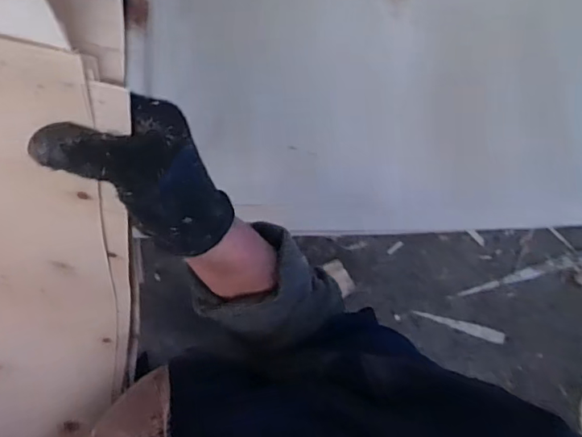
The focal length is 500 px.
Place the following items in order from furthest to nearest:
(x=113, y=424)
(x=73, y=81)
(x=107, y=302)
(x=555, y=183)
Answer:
(x=555, y=183) → (x=107, y=302) → (x=113, y=424) → (x=73, y=81)

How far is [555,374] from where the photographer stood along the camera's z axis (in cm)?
131.3

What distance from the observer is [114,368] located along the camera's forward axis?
51.6 cm

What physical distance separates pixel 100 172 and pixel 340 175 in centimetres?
33.2

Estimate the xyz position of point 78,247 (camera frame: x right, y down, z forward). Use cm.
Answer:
(-16.4, 2.2, 37.6)

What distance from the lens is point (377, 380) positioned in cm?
27.7

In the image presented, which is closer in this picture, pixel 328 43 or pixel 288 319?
pixel 288 319

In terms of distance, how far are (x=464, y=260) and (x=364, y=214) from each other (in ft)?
2.974

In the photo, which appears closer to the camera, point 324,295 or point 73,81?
point 73,81

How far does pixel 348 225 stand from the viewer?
1.829 ft

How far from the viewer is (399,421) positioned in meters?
0.253

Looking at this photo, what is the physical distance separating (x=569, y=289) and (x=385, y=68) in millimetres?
1027

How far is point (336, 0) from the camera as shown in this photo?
0.599 meters

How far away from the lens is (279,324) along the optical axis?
0.379 m

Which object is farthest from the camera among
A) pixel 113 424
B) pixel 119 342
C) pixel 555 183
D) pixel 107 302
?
pixel 555 183

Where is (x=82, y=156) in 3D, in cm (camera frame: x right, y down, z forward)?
(-11.8, -3.5, 27.6)

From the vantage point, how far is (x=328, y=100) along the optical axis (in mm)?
582

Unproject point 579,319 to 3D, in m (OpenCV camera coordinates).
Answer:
(0.737, 0.258, 1.326)

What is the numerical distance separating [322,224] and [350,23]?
0.244m

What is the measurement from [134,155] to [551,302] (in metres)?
1.323

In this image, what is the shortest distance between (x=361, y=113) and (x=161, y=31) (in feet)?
0.841

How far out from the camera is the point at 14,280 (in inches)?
16.90

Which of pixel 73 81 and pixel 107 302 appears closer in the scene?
pixel 73 81
